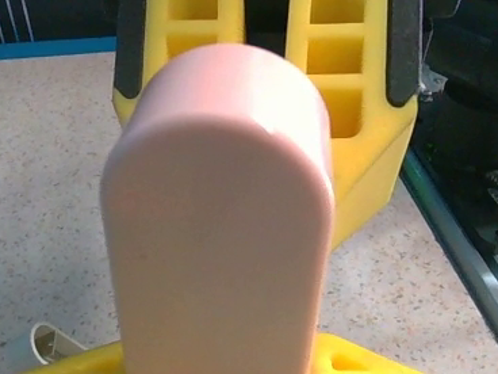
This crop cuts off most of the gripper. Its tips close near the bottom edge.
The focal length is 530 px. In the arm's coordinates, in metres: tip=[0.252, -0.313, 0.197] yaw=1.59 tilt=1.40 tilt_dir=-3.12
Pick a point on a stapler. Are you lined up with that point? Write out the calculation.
Stapler: at (221, 258)
Where the gripper would land if lowered straight down: below the picture
Gap right in the picture ≈ 0.003 m
Gap up in the picture ≈ -0.021 m (measured parallel to the ground, though from here the point appears above the landing spot)
Picture right, in the arm's axes = (cos(yaw), sin(yaw)) = (cos(1.59), sin(1.59)) = (-0.019, 1.000)
Picture up, in the arm's axes = (-sin(yaw), cos(yaw)) = (-1.000, -0.019)
Move = gap right × picture right + gap up × picture up = 0.003 × (-0.019, 1.000) + (-0.021) × (-1.000, -0.019) = (0.021, 0.003) m
Target = tip + move = (0.252, -0.313) + (0.021, 0.003) = (0.273, -0.310) m
Distance to move = √(0.021² + 0.003²) = 0.021 m
Lined up (within 0.02 m)? 0.021 ≥ 0.02, so no
